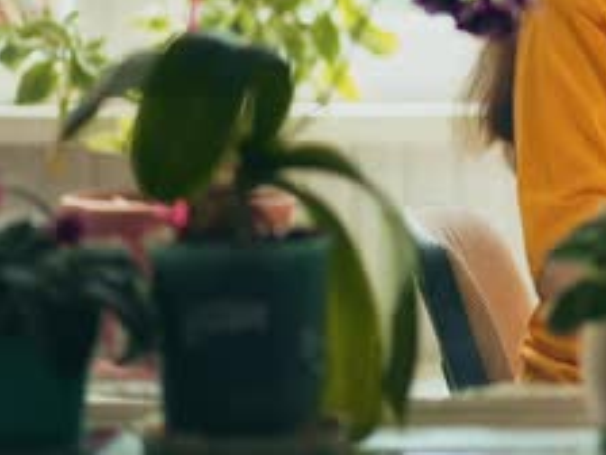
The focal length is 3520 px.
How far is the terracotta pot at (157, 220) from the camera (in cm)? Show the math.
Endpoints: (59, 210), (297, 207)
Physical size ≈ 22.7 cm
Size in pixels = √((297 - 59)² + (210 - 207)²) = 238 px
Depth = focal length × physical size / size in pixels = 3520 × 22.7 / 238 = 335.7 cm
